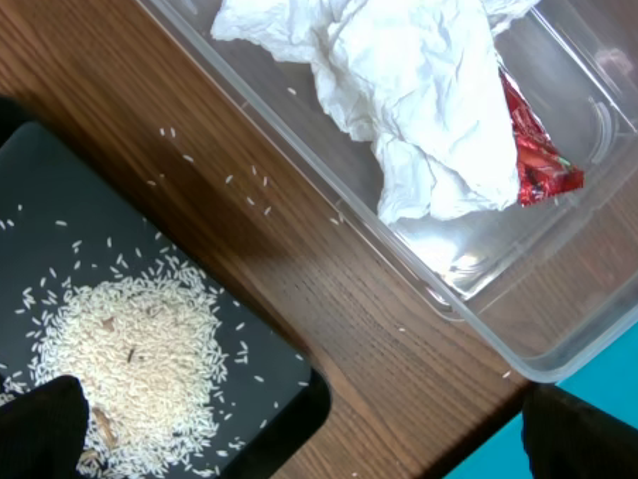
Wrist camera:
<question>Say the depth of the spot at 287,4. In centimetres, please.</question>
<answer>26.9 centimetres</answer>
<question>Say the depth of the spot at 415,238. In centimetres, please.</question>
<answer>30.3 centimetres</answer>
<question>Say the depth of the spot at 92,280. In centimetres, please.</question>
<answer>29.1 centimetres</answer>
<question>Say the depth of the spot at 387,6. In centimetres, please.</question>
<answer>23.0 centimetres</answer>
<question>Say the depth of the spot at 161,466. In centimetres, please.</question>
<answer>31.1 centimetres</answer>
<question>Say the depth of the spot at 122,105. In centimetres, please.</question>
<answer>28.4 centimetres</answer>
